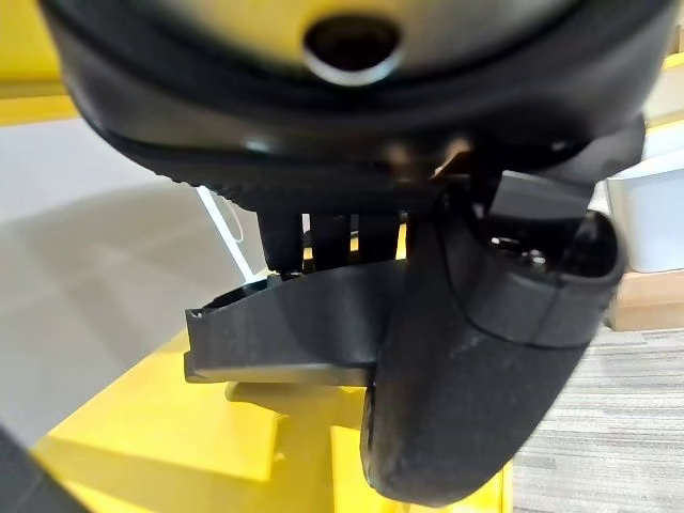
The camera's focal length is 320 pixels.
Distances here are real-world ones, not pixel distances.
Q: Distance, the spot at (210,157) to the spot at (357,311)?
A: 50 mm.
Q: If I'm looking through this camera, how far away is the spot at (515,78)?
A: 49 mm.
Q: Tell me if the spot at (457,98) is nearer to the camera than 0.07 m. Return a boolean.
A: True
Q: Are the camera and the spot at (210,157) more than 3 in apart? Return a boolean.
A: False
